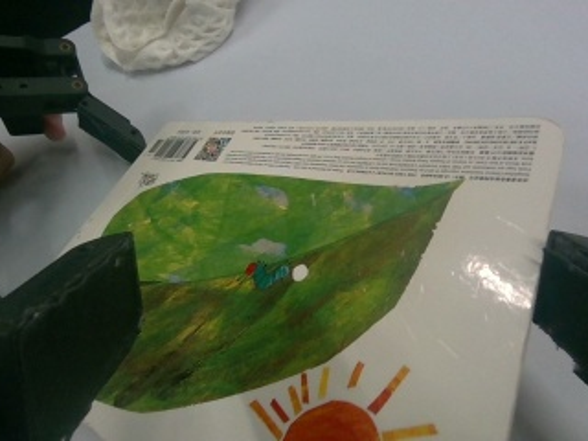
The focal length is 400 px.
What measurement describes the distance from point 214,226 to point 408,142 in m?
0.079

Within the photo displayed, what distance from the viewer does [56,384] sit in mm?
61

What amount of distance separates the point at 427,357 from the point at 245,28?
27.2cm

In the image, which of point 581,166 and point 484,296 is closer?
point 484,296

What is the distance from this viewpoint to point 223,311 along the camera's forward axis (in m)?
0.129

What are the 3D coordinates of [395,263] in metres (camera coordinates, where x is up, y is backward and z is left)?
(-0.011, -0.101, -0.026)

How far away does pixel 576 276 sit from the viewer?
7.3 centimetres

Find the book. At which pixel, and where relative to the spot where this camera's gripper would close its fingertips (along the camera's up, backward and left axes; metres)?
[326,258], offset (-0.003, -0.014, 0.000)

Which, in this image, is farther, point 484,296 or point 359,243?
point 359,243

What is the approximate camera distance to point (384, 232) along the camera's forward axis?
11.4 centimetres

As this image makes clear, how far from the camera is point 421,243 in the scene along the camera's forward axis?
0.334 feet

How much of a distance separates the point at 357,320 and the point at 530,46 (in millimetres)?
181

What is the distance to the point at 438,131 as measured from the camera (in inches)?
5.39

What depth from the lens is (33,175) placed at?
0.833 ft

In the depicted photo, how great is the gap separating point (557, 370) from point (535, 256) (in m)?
0.048

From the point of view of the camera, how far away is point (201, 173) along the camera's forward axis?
173 millimetres

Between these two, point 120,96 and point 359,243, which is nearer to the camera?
point 359,243

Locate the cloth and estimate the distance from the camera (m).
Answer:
(162, 28), 0.286 m

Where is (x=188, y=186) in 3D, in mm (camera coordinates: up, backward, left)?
(14, -170, 45)
